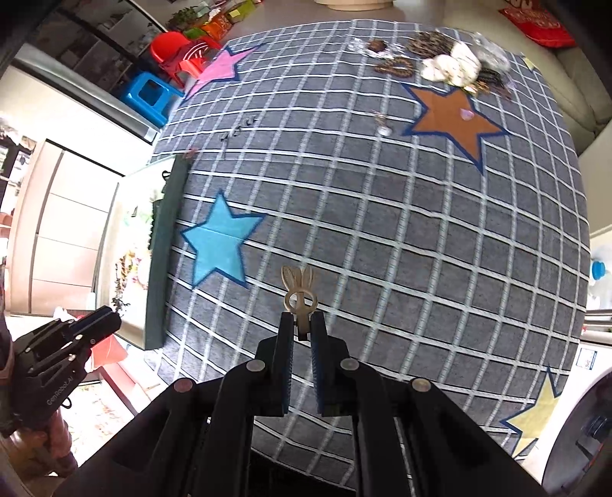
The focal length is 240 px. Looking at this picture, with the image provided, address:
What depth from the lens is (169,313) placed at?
28.8cm

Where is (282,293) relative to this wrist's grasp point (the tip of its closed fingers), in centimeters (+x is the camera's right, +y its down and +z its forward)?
(-1.9, -0.3, 10.9)

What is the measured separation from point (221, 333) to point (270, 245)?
0.388 ft

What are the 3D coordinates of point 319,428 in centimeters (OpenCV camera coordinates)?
(2.1, 17.4, 20.0)

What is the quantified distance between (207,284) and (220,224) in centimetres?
7.6

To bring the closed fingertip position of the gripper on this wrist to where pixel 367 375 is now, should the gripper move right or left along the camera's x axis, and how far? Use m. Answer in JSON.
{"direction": "right", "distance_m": 0.021}

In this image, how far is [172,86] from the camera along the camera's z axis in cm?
123.5

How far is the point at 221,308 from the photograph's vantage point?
0.854 ft

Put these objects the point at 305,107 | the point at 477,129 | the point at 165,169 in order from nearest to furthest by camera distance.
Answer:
1. the point at 477,129
2. the point at 305,107
3. the point at 165,169

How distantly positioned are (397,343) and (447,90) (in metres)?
0.326

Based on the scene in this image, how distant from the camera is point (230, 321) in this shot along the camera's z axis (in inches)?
9.97

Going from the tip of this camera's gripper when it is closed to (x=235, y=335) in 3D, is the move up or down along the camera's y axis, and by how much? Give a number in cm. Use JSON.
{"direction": "down", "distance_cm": 4.8}

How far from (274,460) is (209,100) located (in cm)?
57.8

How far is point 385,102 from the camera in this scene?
0.233 meters

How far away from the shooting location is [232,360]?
0.244m

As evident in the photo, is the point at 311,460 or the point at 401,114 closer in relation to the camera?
the point at 311,460

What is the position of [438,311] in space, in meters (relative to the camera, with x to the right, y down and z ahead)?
(0.128, 0.046, 0.186)

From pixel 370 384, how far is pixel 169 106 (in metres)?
2.125

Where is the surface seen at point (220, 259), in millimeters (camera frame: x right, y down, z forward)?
(-95, -2, 271)

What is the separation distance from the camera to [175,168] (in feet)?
0.966

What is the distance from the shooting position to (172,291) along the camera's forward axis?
292 mm

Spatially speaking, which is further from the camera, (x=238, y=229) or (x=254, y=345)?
(x=238, y=229)

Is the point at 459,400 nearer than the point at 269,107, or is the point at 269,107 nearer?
the point at 459,400

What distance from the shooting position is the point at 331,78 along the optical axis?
10.42 inches

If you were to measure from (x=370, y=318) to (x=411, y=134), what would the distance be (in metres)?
0.206

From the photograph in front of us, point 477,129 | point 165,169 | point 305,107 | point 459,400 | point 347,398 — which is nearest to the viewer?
point 347,398

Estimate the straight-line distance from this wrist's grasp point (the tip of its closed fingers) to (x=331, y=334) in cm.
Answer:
9.6
